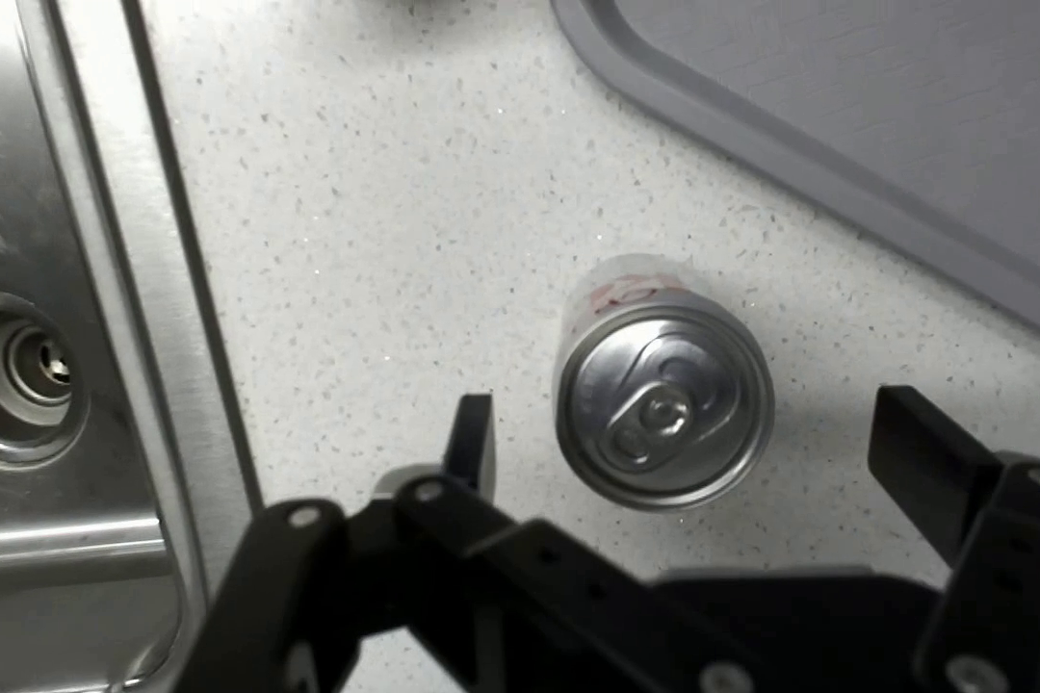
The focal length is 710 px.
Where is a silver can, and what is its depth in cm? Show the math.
Position in the image: (663, 381)
Edge pixels: (554, 383), (770, 383)
Apparent span = 770 − 554 = 216 px
Physical span ≈ 5.6 cm
Distance = focal length × physical span / apparent span = 710 × 5.6 / 216 = 18.4 cm
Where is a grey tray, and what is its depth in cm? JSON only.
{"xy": [949, 116], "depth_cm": 24.8}
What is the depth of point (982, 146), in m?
0.249
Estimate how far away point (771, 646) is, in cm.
8.5
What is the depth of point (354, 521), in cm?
11.7
